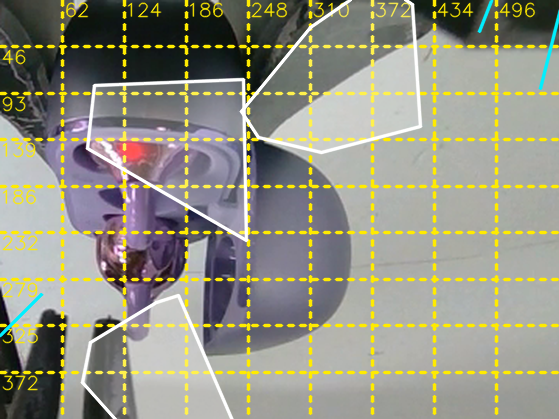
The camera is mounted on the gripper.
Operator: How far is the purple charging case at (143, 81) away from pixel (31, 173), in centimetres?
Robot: 30.0
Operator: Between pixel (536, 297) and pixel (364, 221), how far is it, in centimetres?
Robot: 11.4
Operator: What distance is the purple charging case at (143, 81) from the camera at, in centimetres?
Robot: 8.3
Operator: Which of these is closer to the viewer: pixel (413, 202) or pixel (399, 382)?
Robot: pixel (413, 202)
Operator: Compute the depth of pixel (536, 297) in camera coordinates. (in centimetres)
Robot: 42.1
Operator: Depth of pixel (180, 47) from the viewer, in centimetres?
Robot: 7.9
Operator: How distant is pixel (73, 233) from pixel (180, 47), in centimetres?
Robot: 31.9
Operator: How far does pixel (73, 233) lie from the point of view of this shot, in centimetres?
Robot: 37.8
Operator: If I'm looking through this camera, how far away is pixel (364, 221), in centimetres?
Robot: 38.8
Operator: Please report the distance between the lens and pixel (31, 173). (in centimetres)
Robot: 35.7
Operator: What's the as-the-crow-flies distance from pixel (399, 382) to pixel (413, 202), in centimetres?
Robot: 13.2
